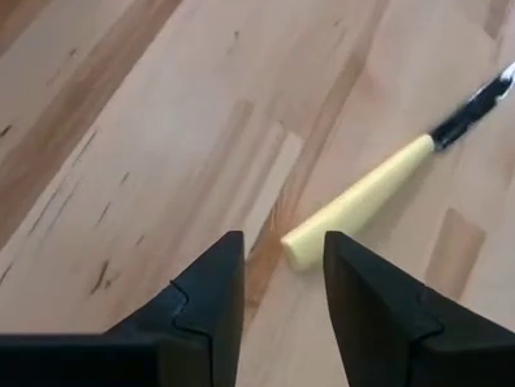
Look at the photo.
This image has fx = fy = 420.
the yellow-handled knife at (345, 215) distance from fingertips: 10.0 cm.
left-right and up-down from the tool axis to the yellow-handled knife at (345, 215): Right: 3.5 cm, then down: 2.9 cm.
